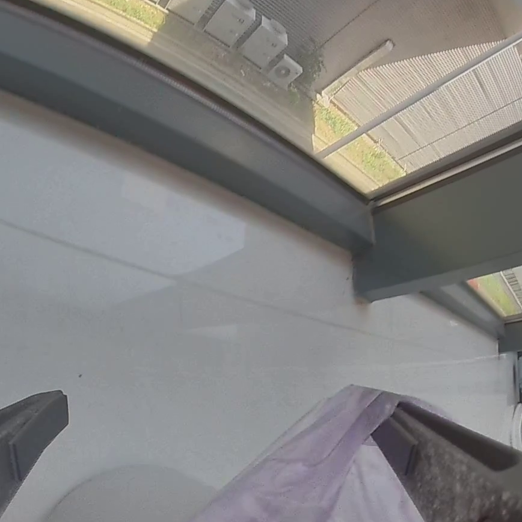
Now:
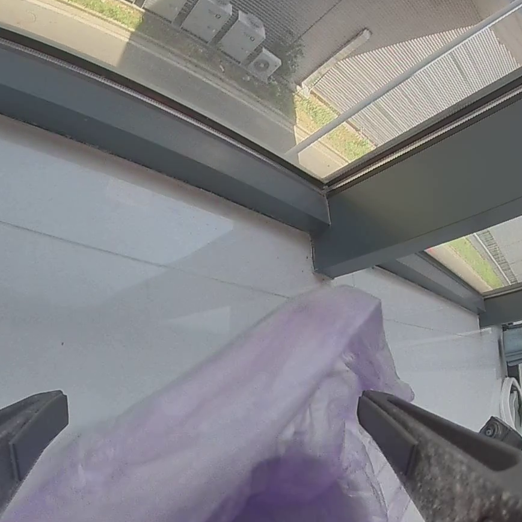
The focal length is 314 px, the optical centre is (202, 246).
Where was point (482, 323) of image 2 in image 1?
[500, 349]
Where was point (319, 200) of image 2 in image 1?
[363, 216]
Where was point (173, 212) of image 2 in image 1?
[204, 219]
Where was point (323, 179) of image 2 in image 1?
[368, 194]
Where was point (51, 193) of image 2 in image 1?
[65, 188]
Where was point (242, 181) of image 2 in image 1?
[282, 188]
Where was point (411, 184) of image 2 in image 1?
[464, 204]
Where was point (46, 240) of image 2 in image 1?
[56, 244]
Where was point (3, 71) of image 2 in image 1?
[18, 42]
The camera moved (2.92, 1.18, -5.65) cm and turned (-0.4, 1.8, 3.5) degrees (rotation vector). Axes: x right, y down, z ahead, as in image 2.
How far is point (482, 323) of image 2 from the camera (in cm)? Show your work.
Same point in image 1: (500, 349)
Lens distortion: too large to triangulate
Depth by eye ≈ 128.7 cm
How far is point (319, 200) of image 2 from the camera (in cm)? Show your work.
Same point in image 1: (363, 216)
Lens distortion: too large to triangulate
Depth by eye ≈ 57.1 cm
